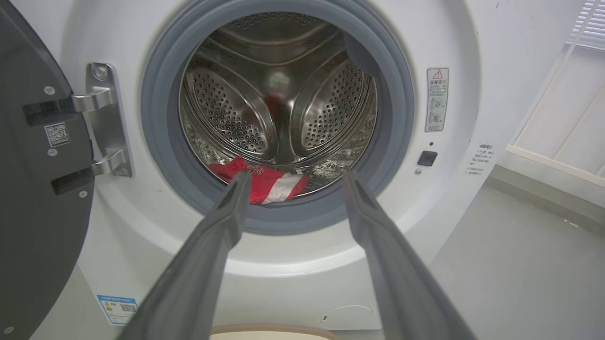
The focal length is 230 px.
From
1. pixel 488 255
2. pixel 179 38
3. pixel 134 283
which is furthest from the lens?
pixel 488 255

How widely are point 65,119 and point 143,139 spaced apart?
8.1 centimetres

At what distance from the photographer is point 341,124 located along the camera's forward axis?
71.9 cm

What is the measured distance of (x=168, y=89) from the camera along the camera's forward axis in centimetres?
26.3

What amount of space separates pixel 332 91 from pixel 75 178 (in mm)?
585

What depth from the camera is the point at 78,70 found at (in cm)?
23.7

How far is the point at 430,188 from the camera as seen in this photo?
0.356 metres

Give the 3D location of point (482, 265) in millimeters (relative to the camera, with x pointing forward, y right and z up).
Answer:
(810, 648, -362)

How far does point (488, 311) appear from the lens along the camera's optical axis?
65.6cm

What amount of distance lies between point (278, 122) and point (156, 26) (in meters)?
0.469

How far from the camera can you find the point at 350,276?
42.4 cm

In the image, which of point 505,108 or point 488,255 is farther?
point 488,255

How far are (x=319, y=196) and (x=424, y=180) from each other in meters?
0.172

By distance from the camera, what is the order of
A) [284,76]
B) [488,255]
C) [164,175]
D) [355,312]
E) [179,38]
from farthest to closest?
[488,255], [284,76], [355,312], [164,175], [179,38]

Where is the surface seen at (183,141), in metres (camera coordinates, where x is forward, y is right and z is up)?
(0.356, -0.180, 0.035)

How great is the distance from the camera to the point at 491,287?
28.83 inches

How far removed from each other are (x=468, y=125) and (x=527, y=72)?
83mm

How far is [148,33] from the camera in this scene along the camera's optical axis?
0.234 meters

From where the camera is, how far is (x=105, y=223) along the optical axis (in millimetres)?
324

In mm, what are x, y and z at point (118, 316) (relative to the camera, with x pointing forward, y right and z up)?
(447, -362, -303)

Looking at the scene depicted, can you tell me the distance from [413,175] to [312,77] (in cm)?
41.0

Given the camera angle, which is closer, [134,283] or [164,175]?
[164,175]
